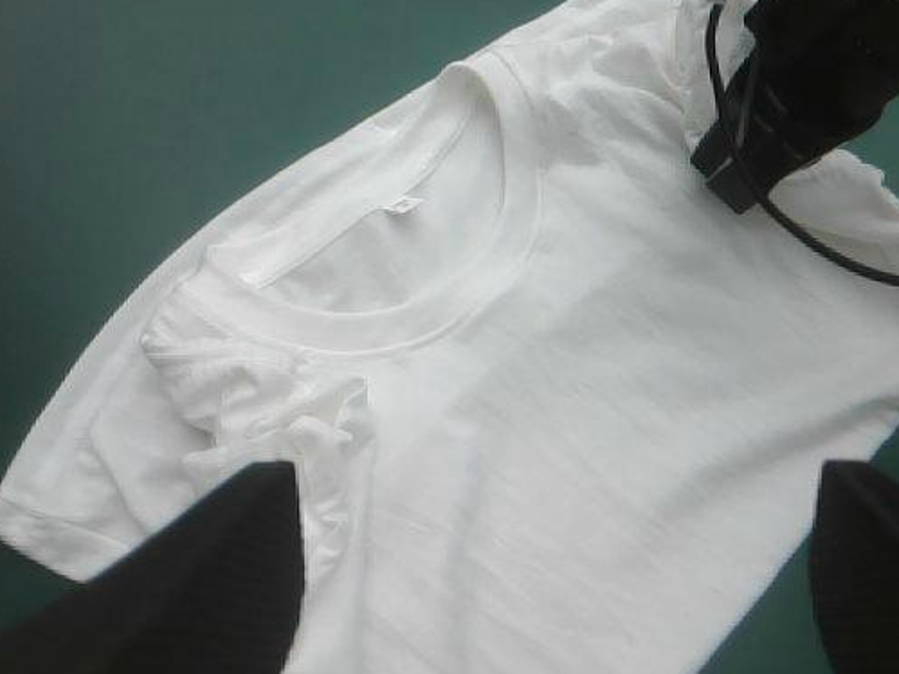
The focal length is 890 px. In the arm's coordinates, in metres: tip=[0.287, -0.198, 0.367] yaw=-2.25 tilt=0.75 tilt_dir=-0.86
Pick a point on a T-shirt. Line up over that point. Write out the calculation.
T-shirt: pixel (557, 388)
Where the gripper would land: (455, 602)
Offset right in the image: about 0.046 m
Offset up in the image: about 0.095 m
Image right, in the arm's axes = (cos(yaw), sin(yaw)) = (cos(-2.25), sin(-2.25)) = (-0.628, -0.778)
Image up, in the arm's axes = (-sin(yaw), cos(yaw)) = (0.778, -0.628)
Move = offset right * image right + offset up * image up = 0.046 * (-0.628, -0.778) + 0.095 * (0.778, -0.628) = (0.045, -0.095) m
Goal = tip + move = (0.287, -0.198) + (0.045, -0.095) = (0.332, -0.293) m
Length of the move = sqrt(0.045^2 + (-0.095)^2) = 0.105 m
Lined up to begin with (within 0.02 m)? 0.105 >= 0.02, so no
